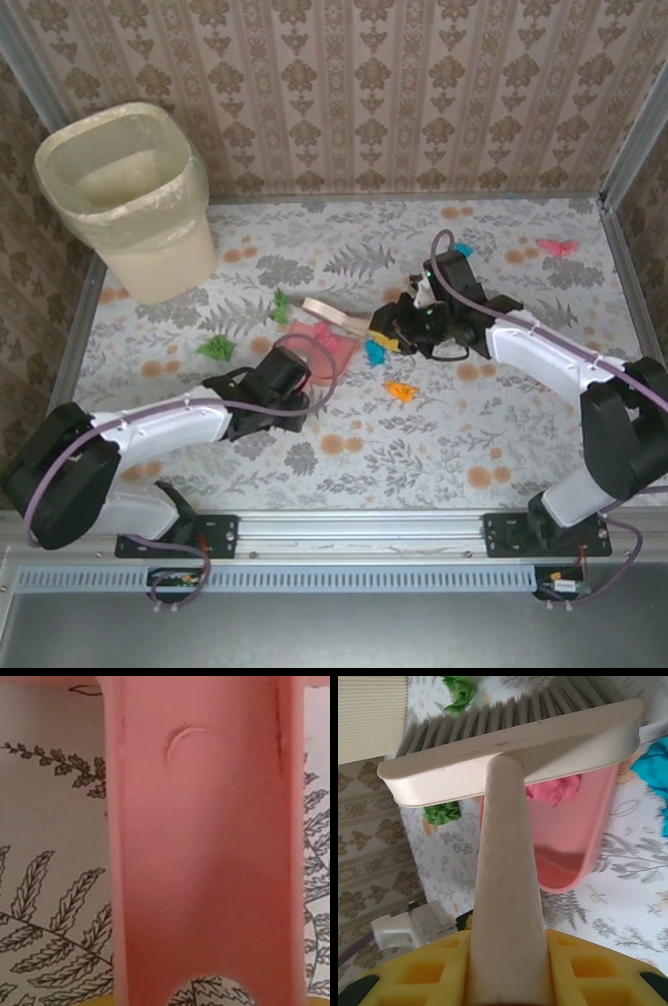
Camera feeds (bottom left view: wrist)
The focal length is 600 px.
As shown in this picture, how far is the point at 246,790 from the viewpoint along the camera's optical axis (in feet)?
0.276

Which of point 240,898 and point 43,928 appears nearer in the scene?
point 240,898

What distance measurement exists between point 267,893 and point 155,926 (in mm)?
16

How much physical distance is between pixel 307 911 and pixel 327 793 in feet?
0.076

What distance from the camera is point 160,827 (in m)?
0.085

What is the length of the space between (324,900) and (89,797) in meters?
0.049

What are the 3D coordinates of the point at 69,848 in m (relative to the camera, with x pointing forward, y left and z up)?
(0.114, 0.018, -0.001)

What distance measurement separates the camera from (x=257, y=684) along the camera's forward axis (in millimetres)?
85

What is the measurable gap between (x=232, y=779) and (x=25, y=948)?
0.054 metres

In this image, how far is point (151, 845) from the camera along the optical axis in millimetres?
85

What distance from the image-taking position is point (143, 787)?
0.085 meters

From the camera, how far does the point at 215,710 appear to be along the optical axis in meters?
0.085

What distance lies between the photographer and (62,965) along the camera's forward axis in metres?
0.114

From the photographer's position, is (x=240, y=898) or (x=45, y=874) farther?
(x=45, y=874)

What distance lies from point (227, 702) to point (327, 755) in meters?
0.036

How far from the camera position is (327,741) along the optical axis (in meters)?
0.113

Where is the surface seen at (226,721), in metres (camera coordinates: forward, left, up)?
(0.085, -0.009, 0.017)

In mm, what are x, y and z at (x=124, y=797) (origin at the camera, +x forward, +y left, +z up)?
(84, 5, 6)

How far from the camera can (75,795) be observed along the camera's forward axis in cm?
11.3

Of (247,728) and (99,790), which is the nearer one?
(247,728)

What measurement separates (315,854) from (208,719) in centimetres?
4.2
